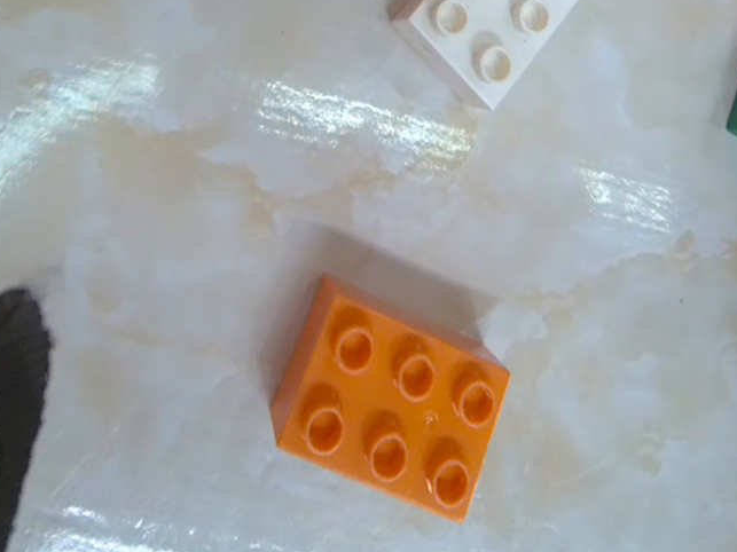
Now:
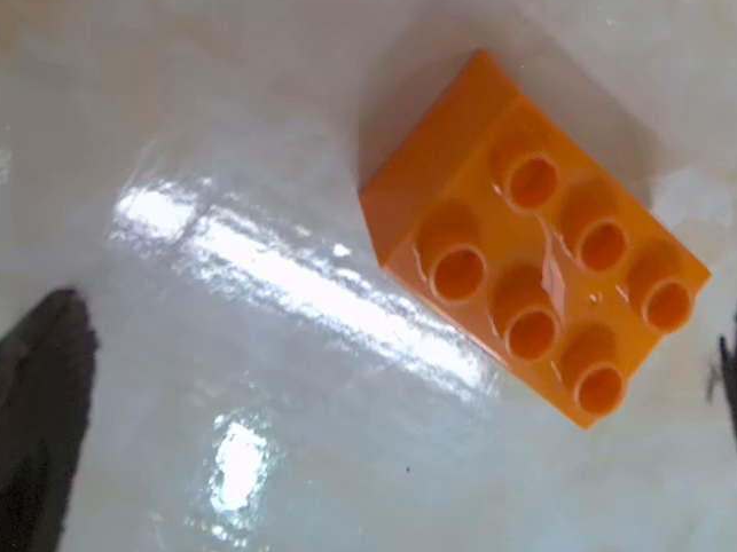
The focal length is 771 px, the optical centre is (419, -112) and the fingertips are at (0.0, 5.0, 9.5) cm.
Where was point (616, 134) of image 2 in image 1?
[437, 298]
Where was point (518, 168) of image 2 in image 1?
[343, 343]
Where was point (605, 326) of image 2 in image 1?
[449, 437]
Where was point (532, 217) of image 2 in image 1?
[367, 374]
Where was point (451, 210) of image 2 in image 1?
[315, 389]
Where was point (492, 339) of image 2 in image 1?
[363, 473]
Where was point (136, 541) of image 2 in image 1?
out of view
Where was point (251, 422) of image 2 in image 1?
out of view
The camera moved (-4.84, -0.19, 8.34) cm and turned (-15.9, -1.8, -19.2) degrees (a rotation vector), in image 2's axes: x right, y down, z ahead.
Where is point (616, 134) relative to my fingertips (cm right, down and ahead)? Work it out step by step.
Match in image 1: (437, 298)
Lens distortion: small
Without the rotation = (437, 298) rotated by (15.9, 1.8, 19.2) degrees = (369, 46)
Parallax in x = 369 − 616 = -247 px
Pixels from centre = 369 − 419 = -50 px
Depth = (focal length × move right − pixels from centre × move ahead) / parallax = (771 × (-4.84) − (-50) × 8.34) / (-247) = (-3731.64 − (-417)) / (-247) = -3314.64 / (-247) = 13.4 cm
Right of the camera ≈ 3.4 cm
Down from the camera ≈ 4.0 cm
From the fingertips = (right, down, depth) − fingertips = (3.4, 4.0, 13.4) − (0.0, 5.0, 9.5) = (3.4, -1.0, 3.9) cm
If I closed now, would that point be between the fingertips? no
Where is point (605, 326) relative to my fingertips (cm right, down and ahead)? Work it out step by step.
Match in image 1: (449, 437)
Lens distortion: small
Without the rotation = (449, 437) rotated by (15.9, 1.8, 19.2) degrees = (342, 151)
Parallax in x = 342 − 605 = -263 px
Pixels from centre = 342 − 419 = -77 px
Depth = (focal length × move right − pixels from centre × move ahead) / parallax = (771 × (-4.84) − (-77) × 8.34) / (-263) = (-3731.64 − (-642.18)) / (-263) = -3089.46 / (-263) = 11.7 cm
Right of the camera ≈ 2.8 cm
Down from the camera ≈ 6.2 cm
From the fingertips = (right, down, depth) − fingertips = (2.8, 6.2, 11.7) − (0.0, 5.0, 9.5) = (2.8, 1.2, 2.2) cm
If I closed now, would that point be between the fingertips? no
